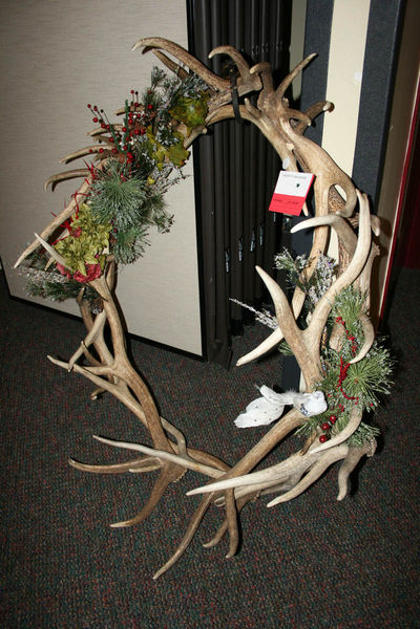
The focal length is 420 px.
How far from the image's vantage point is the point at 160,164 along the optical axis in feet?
4.39

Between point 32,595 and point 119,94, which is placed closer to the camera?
point 32,595

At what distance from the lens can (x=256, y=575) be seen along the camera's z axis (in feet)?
4.88

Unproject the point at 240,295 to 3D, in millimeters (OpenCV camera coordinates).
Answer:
(190, -119, 2578)

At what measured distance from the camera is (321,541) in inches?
62.3

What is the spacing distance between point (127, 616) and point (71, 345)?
1.74m

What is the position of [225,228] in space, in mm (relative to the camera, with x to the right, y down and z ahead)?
(82, -465, 2258)

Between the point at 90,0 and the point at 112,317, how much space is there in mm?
1487

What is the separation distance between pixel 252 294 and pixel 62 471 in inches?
59.9

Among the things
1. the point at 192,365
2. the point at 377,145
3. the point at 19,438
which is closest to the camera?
the point at 377,145

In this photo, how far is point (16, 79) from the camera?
2.32 m

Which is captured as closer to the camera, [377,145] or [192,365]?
[377,145]

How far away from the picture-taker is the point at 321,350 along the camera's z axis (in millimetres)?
1312

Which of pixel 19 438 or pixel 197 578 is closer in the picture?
pixel 197 578

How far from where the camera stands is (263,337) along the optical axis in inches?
110

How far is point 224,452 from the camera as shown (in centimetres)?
196

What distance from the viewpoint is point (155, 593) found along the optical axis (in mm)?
1450

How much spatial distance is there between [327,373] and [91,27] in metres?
1.89

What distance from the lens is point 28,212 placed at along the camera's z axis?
278 centimetres

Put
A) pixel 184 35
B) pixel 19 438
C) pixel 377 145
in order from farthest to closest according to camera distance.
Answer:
pixel 19 438, pixel 184 35, pixel 377 145

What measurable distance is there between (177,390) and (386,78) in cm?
172

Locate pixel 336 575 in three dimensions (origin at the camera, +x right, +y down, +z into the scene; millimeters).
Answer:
(443, 914, 1475)

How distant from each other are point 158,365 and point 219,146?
1.29m
